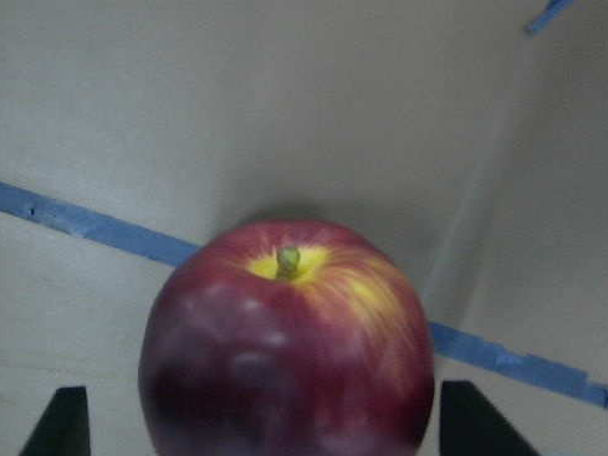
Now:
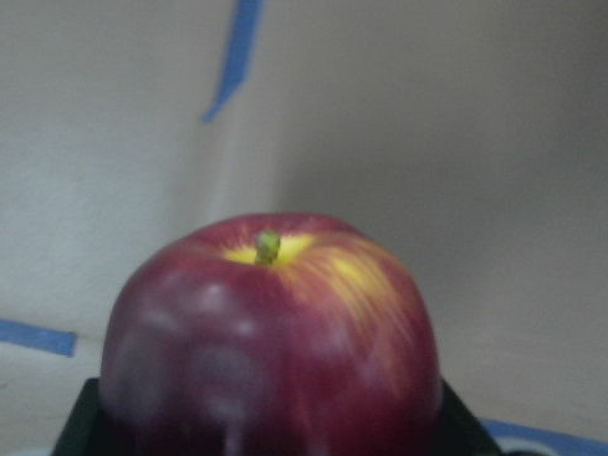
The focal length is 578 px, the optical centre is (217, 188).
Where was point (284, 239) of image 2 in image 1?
moved
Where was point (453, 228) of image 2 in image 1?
out of view
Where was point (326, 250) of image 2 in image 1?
moved
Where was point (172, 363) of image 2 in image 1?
moved
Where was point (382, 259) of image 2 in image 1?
moved
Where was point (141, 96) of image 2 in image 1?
out of view
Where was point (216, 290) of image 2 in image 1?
moved
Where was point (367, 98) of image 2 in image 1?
out of view
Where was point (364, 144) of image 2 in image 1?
out of view
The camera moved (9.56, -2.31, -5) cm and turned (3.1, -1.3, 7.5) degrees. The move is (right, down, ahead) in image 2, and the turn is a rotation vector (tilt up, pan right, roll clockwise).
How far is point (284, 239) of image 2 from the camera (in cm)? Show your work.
In image 1: it moved, so can't triangulate
Depth by eye ≈ 14.4 cm
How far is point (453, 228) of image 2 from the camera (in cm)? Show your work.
In image 1: out of view, so can't triangulate
Depth by eye ≈ 21.7 cm
